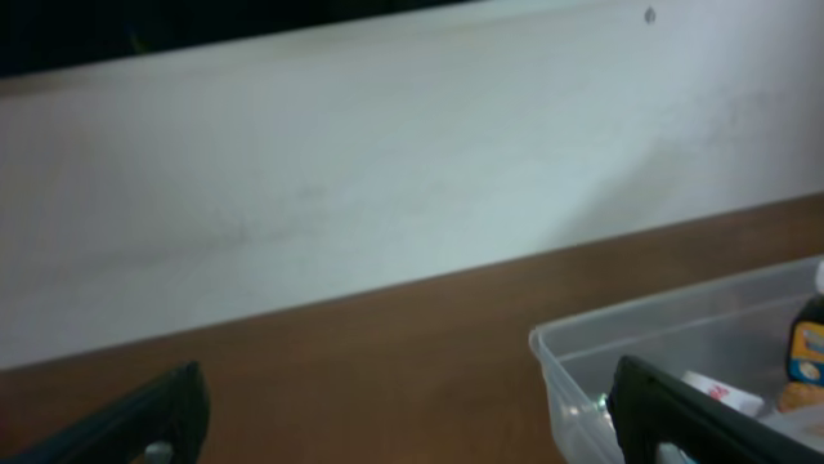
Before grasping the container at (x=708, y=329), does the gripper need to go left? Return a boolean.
false
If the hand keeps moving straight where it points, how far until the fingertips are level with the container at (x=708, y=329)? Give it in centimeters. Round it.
22 centimetres
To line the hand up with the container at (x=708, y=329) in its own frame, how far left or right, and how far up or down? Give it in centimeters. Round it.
right: 26 centimetres, down: 16 centimetres
